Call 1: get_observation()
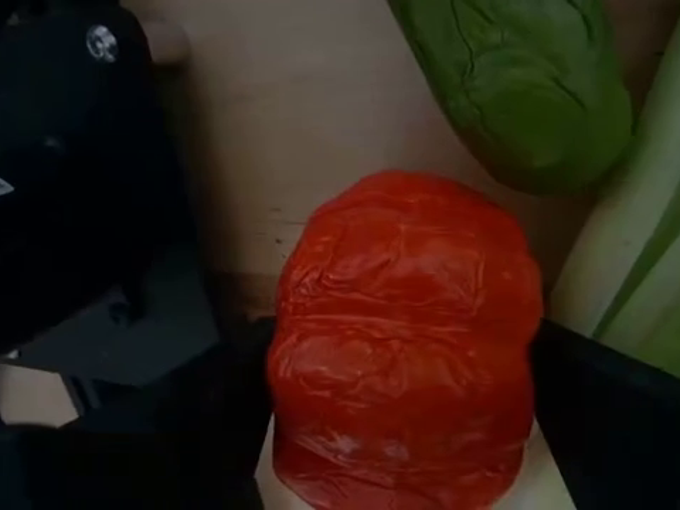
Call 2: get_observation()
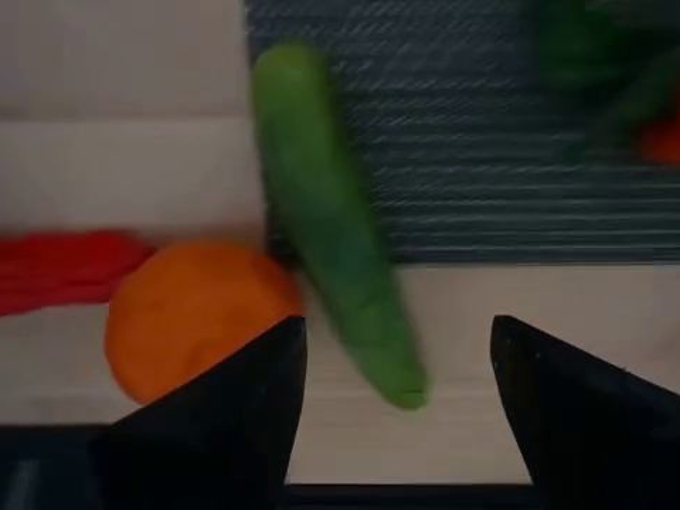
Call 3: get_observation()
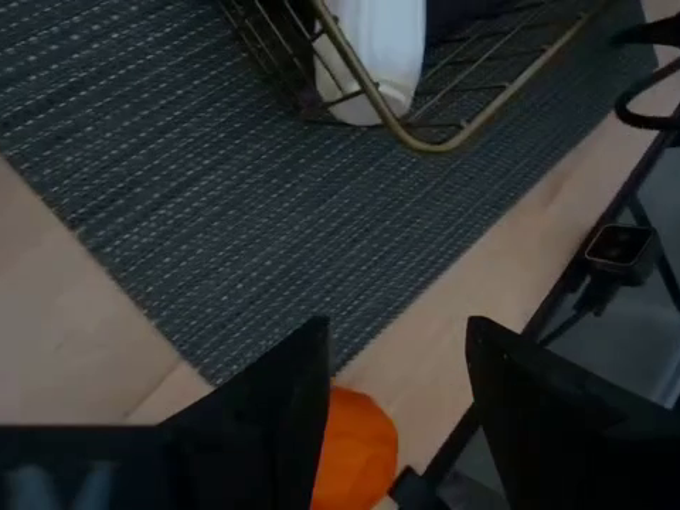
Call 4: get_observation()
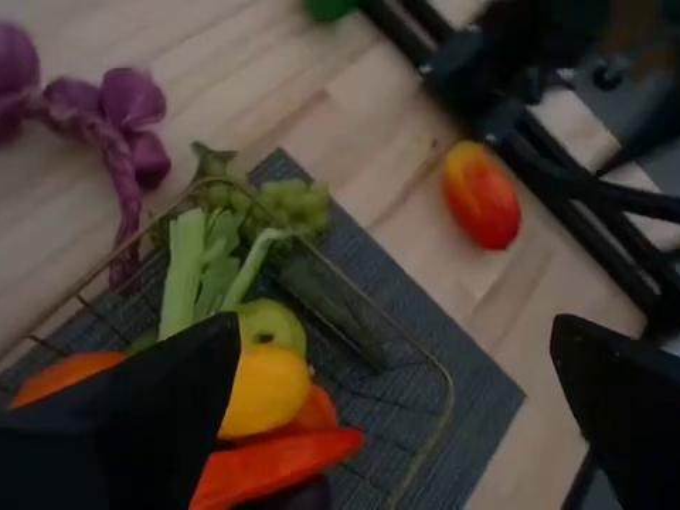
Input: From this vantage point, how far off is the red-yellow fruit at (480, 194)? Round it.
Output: Approximately 18 in.
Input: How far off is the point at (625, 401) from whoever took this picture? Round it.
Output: Close to 3 in.
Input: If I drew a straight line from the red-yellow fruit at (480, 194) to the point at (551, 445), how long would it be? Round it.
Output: Close to 11 in.
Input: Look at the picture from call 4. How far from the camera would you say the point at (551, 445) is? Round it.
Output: 18 in from the camera.
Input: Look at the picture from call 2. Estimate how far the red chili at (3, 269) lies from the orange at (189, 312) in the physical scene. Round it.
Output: I'd say 4 in.
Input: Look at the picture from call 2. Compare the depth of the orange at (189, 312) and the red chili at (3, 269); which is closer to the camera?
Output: Closer: the orange
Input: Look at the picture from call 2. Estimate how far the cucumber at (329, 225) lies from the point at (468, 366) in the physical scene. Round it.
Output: Around 4 in.
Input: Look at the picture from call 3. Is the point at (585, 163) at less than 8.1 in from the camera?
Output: no
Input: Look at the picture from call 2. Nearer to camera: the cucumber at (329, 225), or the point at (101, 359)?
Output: That's the cucumber at (329, 225).
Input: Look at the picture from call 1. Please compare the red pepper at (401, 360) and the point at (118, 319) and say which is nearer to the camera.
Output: The red pepper at (401, 360), by the look of it.
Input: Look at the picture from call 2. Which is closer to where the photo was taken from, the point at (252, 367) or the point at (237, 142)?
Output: The point at (252, 367), I think.
